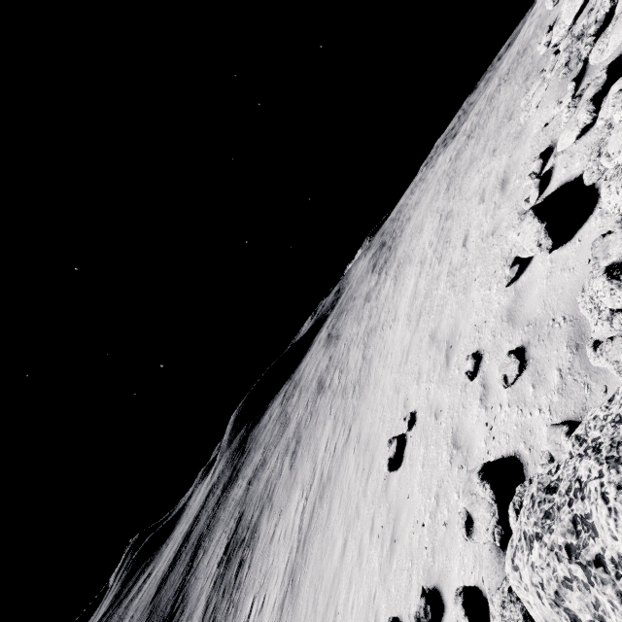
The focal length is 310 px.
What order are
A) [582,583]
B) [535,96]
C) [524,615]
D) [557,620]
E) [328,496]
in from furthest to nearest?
[328,496] > [535,96] > [524,615] > [557,620] > [582,583]

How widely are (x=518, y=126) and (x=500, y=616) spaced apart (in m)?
10.1

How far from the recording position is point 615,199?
302cm

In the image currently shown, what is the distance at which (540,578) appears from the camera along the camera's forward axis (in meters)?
2.21

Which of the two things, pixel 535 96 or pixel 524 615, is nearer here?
pixel 524 615

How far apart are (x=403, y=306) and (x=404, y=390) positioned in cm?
687

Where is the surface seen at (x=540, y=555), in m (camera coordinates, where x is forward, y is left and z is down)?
(2.26, -1.67, 1.78)

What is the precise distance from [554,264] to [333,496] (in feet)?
49.0

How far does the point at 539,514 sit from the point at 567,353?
5.55ft

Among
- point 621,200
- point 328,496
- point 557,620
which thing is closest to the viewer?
point 557,620

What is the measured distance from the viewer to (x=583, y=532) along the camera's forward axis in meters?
2.00

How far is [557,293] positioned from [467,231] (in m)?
6.15

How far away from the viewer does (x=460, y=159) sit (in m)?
18.5

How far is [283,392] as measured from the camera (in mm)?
74688

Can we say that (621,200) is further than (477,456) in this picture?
No

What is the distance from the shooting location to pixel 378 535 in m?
7.80

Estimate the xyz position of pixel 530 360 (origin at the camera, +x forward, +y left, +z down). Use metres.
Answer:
(3.90, -2.75, 0.62)

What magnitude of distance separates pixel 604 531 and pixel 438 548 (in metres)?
3.71

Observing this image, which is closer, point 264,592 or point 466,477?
point 466,477

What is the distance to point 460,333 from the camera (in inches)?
270

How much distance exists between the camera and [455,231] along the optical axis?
11.1 m

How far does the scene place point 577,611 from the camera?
6.38 feet

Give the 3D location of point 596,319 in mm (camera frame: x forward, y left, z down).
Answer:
(2857, -2621, 76)
